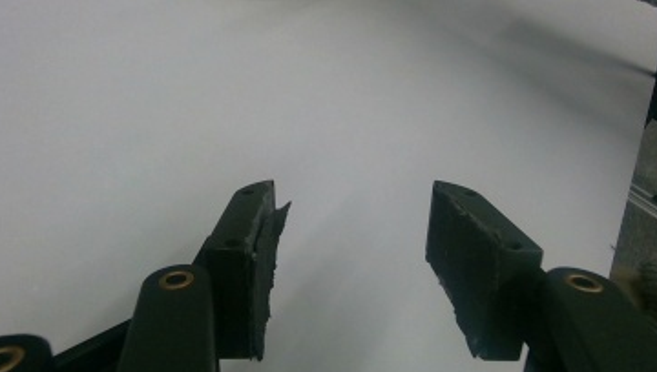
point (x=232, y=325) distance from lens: 8 cm.
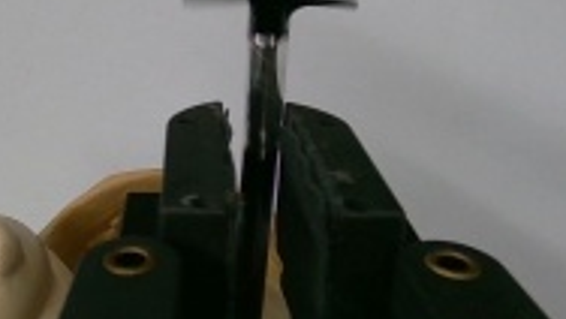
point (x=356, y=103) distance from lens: 25 cm.
